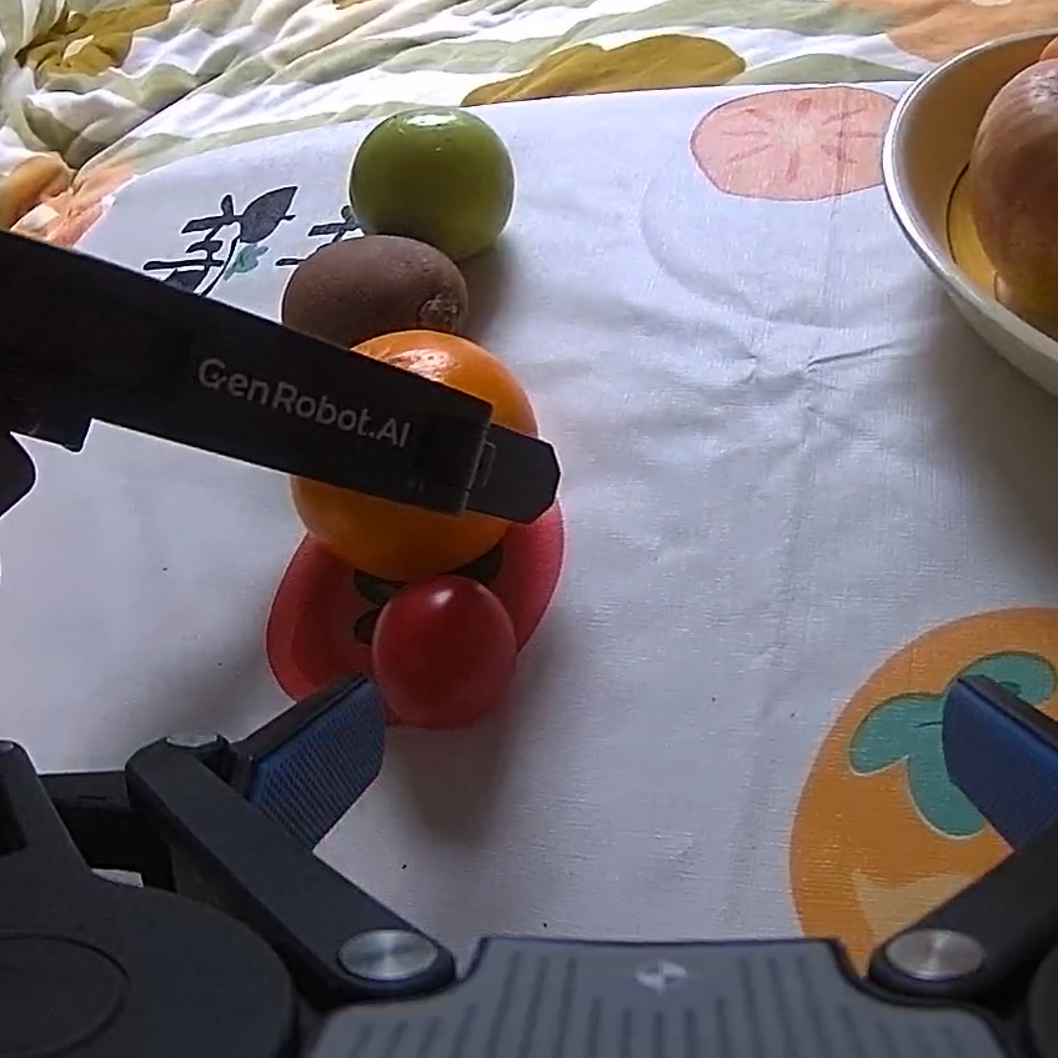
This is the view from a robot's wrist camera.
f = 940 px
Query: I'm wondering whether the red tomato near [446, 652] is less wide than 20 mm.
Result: nope
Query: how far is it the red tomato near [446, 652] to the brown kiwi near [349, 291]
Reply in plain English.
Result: I'd say 120 mm.
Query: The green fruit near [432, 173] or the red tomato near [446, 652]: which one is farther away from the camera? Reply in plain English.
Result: The green fruit is further.
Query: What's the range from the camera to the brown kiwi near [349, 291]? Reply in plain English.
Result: Roughly 256 mm from the viewpoint.
